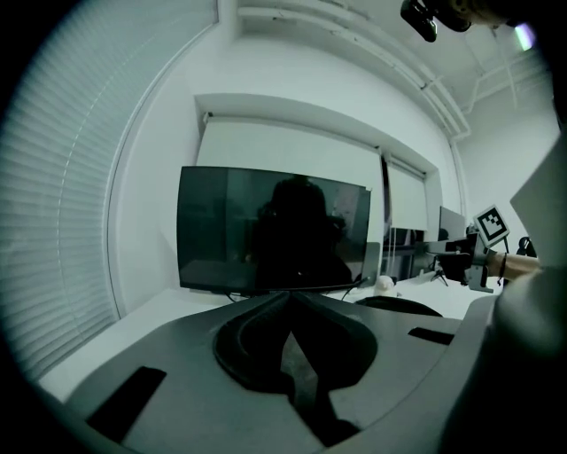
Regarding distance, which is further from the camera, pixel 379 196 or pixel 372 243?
pixel 379 196

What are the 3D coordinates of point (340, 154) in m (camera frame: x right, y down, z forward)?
(0.364, -0.477, 0.784)

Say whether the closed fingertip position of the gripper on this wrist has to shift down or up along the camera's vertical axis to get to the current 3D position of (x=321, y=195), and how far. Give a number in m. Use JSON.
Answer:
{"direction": "up", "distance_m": 0.147}

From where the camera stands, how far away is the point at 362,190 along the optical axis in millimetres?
408

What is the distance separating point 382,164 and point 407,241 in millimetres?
812

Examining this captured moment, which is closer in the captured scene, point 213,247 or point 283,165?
point 213,247

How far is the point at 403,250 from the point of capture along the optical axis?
107.4 cm

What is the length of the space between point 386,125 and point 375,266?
39.45 inches

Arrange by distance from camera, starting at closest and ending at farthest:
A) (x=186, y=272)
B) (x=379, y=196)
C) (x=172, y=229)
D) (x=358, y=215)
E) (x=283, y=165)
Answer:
(x=186, y=272), (x=358, y=215), (x=172, y=229), (x=283, y=165), (x=379, y=196)

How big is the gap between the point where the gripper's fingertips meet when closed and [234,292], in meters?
0.332

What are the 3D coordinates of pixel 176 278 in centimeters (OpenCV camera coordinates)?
(-56.6, 27.1, 56.0)

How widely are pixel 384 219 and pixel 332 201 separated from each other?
83.5 cm

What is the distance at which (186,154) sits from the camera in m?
0.581

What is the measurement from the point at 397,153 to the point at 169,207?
5.403 ft

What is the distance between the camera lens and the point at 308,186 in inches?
14.78

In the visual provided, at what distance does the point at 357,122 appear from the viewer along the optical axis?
67.0 cm

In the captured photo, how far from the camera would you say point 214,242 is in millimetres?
345

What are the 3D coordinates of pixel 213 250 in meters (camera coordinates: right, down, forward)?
(-0.200, 0.066, 0.346)

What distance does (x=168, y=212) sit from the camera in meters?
0.511

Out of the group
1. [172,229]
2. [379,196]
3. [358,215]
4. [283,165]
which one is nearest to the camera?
[358,215]

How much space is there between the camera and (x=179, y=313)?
1.088 feet

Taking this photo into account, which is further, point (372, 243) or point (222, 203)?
point (372, 243)

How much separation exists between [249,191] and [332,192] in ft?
0.804

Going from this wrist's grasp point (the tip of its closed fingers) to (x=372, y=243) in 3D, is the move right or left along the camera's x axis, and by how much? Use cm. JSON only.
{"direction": "right", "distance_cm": 42.2}

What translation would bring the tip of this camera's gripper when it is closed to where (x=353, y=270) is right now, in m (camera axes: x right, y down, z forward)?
(0.229, 0.101, 0.318)

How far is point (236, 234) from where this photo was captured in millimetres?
353

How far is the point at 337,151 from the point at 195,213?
873 millimetres
